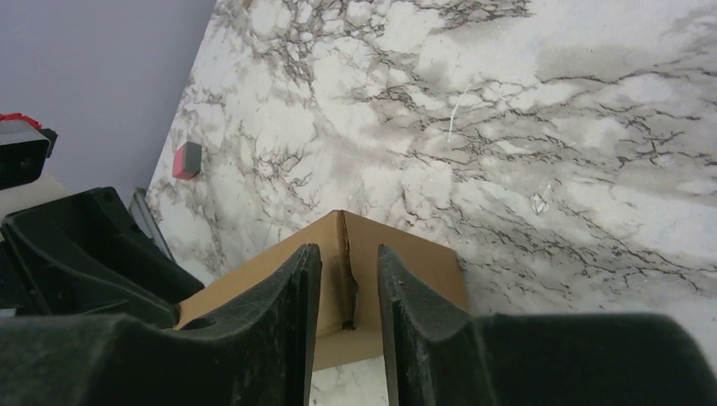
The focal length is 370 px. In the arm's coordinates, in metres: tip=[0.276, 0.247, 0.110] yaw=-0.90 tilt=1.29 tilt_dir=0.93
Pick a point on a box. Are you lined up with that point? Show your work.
Box: pixel (349, 236)
Going straight down, the gripper lands at: (363, 255)
Offset right in the image ≈ -0.004 m
Offset up in the image ≈ 0.007 m
Image right, in the arm's axes = (cos(yaw), sin(yaw)) = (cos(-0.90), sin(-0.90)) = (0.622, -0.783)
Image up, in the arm's axes = (-sin(yaw), cos(yaw)) = (0.783, 0.622)
Move = offset right · image right + offset up · image up = -0.004 · (0.622, -0.783) + 0.007 · (0.783, 0.622) = (0.003, 0.007) m
New position = tip + move = (0.276, 0.247) + (0.003, 0.007) = (0.279, 0.254) m
Length of the move = √(0.003² + 0.007²) = 0.008 m
Lined up (within 0.02 m)? 0.008 < 0.02, so yes
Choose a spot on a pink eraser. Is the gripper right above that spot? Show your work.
Pink eraser: pixel (188, 156)
Going straight down, the gripper lands at: (363, 255)
Offset right in the image ≈ -0.377 m
Offset up in the image ≈ 0.194 m
Image right, in the arm's axes = (cos(yaw), sin(yaw)) = (cos(-0.90), sin(-0.90)) = (0.622, -0.783)
Image up, in the arm's axes = (-sin(yaw), cos(yaw)) = (0.783, 0.622)
Move = offset right · image right + offset up · image up = -0.377 · (0.622, -0.783) + 0.194 · (0.783, 0.622) = (-0.083, 0.416) m
New position = tip + move = (0.276, 0.247) + (-0.083, 0.416) = (0.193, 0.663) m
Length of the move = √((-0.083)² + 0.416²) = 0.424 m
Lined up (within 0.02 m)? 0.424 ≥ 0.02, so no
